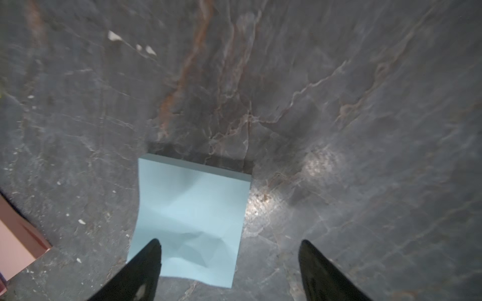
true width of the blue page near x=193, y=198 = 8.1cm
